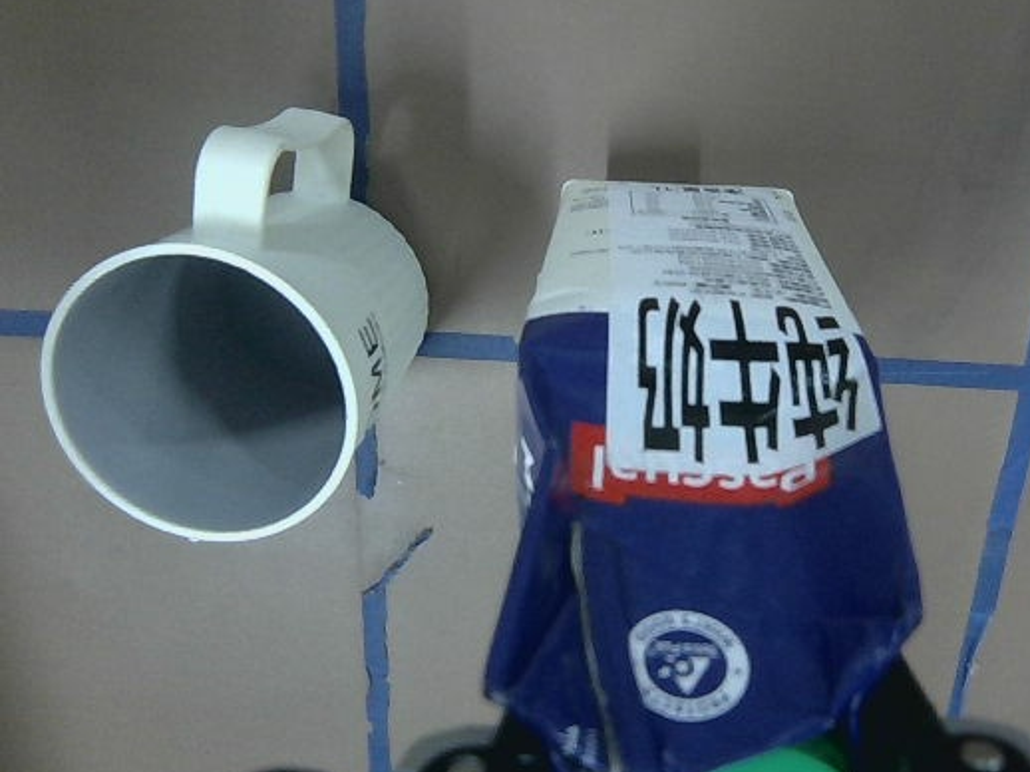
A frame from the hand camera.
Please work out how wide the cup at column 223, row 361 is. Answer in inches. 2.6 in.
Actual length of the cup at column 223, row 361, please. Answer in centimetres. 11.2 cm.
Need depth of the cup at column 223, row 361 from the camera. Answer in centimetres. 30.5 cm.
